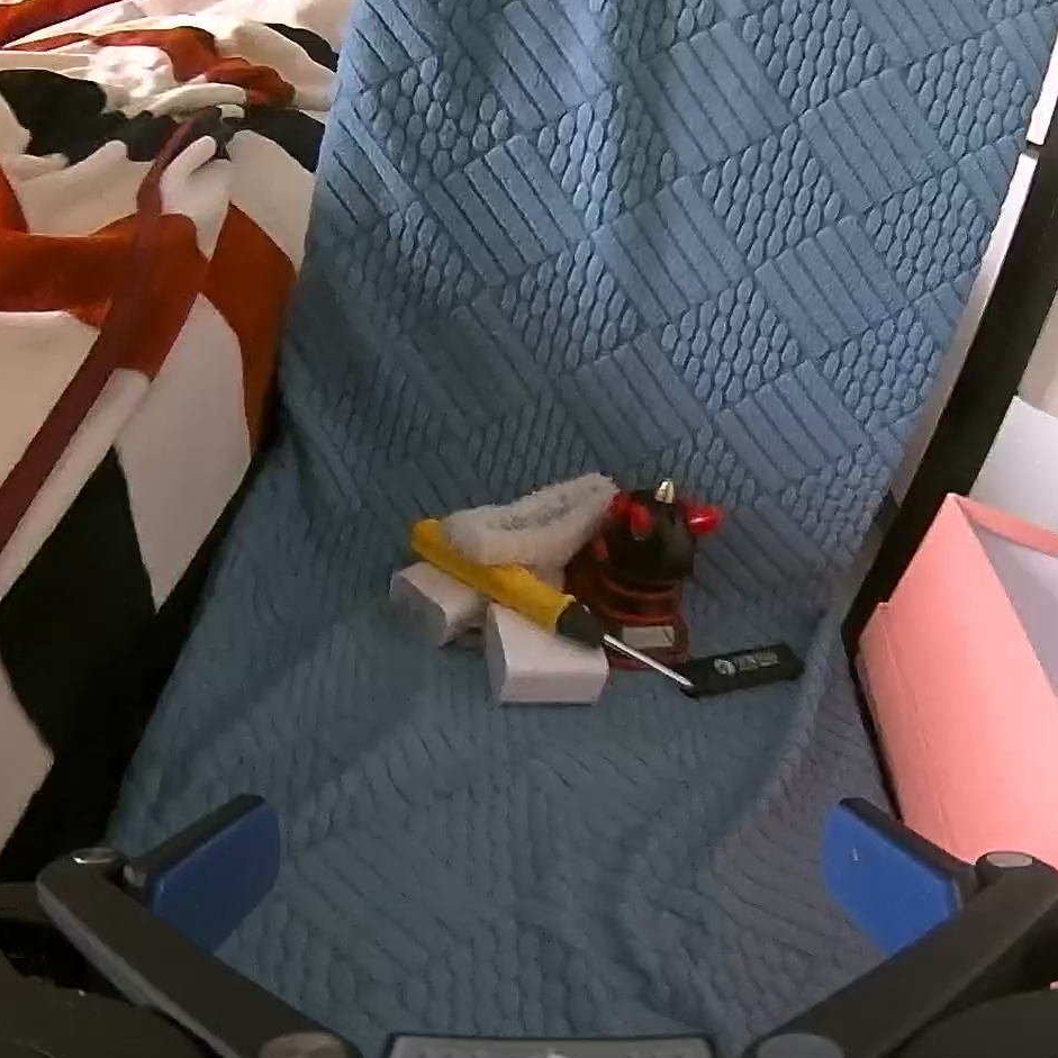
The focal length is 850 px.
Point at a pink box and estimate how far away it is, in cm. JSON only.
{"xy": [989, 667], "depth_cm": 40.4}
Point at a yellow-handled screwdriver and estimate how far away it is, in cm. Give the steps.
Location: (508, 586)
Endpoints: (412, 531), (691, 684)
Size in pixels = sqrt((691 - 412)^2 + (684 - 531)^2) = 318 px
True size: about 16.8 cm
Depth = focal length * true size / size in pixels = 850 * 16.8 / 318 = 44.9 cm
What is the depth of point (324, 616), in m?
0.42
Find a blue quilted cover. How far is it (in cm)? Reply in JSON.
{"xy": [665, 180], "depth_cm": 41.0}
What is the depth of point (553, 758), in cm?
39.3
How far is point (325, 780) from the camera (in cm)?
34.0
